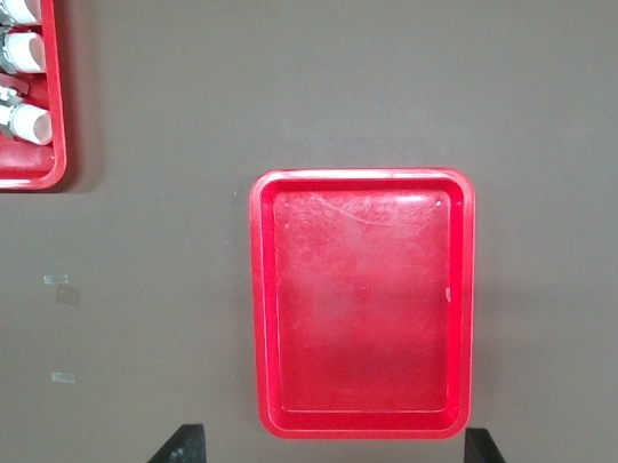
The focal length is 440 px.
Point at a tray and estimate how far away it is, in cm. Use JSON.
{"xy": [360, 303], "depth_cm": 56.1}
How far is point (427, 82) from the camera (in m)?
0.525
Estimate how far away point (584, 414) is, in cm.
57.3
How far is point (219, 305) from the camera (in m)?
0.566
